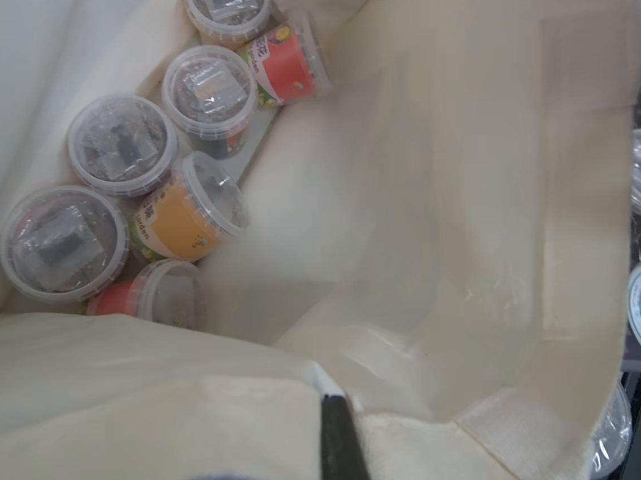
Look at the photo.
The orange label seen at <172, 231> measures five centimetres across.
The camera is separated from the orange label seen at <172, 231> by twenty-four centimetres.
